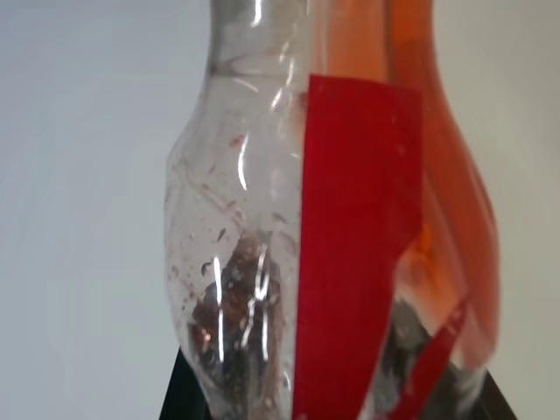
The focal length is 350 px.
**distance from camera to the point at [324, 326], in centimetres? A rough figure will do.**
The point at [324, 326] sits about 7 centimetres away.

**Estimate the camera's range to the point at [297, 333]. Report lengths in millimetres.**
That's 68 millimetres.

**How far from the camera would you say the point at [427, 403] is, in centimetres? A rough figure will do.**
5 centimetres or so.

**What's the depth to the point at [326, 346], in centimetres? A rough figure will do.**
Estimated at 7 centimetres.

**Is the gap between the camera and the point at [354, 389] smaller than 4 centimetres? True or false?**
False

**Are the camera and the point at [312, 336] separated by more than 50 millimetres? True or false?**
True

